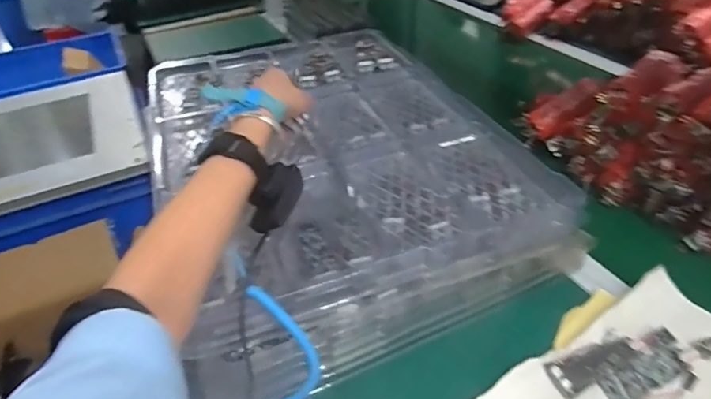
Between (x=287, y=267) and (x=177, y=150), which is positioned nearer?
(x=287, y=267)

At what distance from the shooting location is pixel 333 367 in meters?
0.414

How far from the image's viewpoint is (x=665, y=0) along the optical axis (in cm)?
83.9

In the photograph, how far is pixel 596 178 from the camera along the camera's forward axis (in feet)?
2.040

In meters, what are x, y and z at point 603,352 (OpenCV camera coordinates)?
(0.220, 0.136, 0.415)

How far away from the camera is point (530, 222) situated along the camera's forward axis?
1.482ft

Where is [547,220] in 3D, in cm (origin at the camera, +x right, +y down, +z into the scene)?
(18.4, 2.0, 45.0)

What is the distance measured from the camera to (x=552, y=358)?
0.413m

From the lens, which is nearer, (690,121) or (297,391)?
(297,391)

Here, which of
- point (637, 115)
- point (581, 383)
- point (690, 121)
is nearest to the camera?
point (581, 383)

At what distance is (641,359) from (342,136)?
407 mm

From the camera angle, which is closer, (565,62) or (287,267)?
(287,267)

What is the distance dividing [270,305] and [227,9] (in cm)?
118.0

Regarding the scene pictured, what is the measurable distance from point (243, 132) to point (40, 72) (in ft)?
4.986

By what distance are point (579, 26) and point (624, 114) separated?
518 millimetres

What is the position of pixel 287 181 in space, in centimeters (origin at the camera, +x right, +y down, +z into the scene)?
(-6.1, -1.6, 42.5)

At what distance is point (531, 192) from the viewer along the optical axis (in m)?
0.503

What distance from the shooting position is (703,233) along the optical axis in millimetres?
521

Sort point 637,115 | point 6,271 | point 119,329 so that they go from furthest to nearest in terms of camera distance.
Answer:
point 6,271
point 637,115
point 119,329

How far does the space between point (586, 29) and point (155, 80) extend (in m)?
0.862

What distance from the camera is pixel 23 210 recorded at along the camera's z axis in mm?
724

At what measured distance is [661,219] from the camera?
1.854 ft

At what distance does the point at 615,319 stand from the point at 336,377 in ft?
0.865
